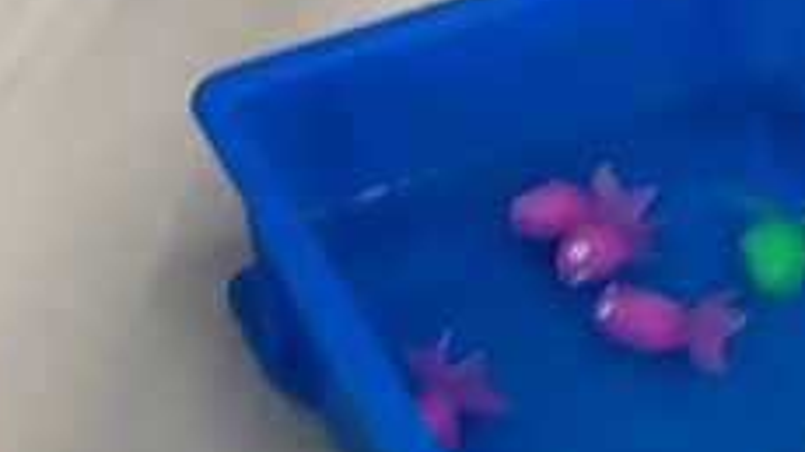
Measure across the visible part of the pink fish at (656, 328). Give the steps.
Real size ≈ 3.6 cm
Opposite edges: (599, 327), (739, 331)
Apparent size = √((739 - 599)² + (331 - 327)²) = 140 px
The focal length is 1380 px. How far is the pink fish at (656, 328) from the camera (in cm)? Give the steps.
Depth = focal length × real size / apparent size = 1380 × 3.6 / 140 = 35.5 cm
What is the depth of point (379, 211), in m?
0.386
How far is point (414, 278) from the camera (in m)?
0.369
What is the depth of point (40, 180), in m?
0.416
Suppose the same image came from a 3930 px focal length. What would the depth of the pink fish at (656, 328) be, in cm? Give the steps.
Depth = focal length × real size / apparent size = 3930 × 3.6 / 140 = 101.1 cm
